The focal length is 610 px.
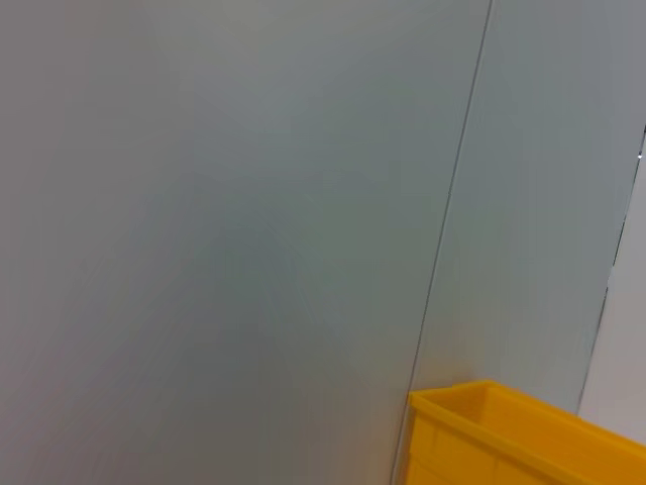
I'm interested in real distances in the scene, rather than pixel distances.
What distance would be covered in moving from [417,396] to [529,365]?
23.8 cm

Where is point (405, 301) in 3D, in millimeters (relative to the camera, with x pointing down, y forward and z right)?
(50, 551, 80)

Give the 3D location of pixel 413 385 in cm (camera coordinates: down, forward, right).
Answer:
(13.2, 58.4, 9.2)

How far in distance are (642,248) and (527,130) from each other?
324 mm

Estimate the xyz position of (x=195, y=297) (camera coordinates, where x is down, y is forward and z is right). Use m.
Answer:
(0.034, 0.408, -0.080)

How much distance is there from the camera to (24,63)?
0.319 m

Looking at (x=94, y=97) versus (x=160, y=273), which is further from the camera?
(x=160, y=273)

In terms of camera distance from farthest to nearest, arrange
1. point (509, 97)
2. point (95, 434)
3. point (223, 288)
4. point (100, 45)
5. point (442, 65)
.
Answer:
point (509, 97)
point (442, 65)
point (223, 288)
point (95, 434)
point (100, 45)

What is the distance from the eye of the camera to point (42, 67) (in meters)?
0.324

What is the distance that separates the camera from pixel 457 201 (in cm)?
57.4

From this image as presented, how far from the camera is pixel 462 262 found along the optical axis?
59.9 cm

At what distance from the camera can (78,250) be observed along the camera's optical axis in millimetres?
353

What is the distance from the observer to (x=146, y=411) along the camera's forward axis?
402mm

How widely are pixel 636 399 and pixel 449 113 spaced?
53.4cm

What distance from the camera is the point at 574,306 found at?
0.793 meters

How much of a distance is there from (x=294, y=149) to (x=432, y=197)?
0.540 feet

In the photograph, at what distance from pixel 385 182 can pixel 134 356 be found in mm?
238

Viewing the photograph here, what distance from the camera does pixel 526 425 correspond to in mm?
618

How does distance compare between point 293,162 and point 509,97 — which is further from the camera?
point 509,97

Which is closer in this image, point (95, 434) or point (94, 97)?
point (94, 97)

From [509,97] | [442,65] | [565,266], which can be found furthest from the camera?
[565,266]

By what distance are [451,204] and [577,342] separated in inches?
14.77

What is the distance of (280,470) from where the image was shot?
490 mm
